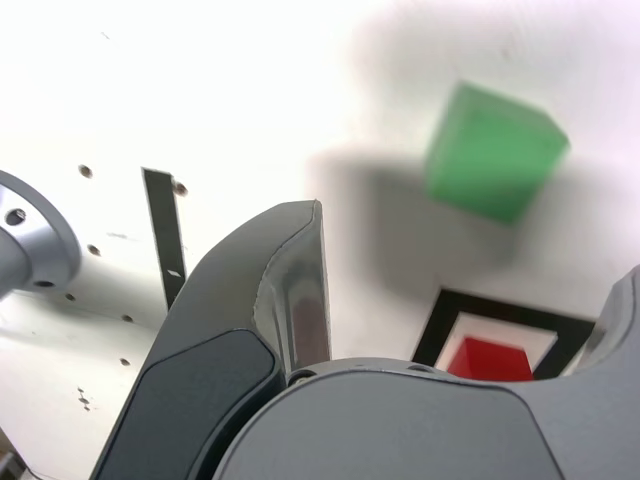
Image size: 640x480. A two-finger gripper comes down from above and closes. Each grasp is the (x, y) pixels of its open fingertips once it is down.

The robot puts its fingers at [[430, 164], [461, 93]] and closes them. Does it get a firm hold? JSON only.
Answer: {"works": false, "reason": "too_narrow"}

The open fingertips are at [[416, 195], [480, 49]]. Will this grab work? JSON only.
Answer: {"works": true}

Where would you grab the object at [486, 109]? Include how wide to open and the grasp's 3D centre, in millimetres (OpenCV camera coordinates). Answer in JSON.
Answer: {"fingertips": [[397, 95], [566, 184]], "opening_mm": 89, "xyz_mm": [75, -45, 176]}

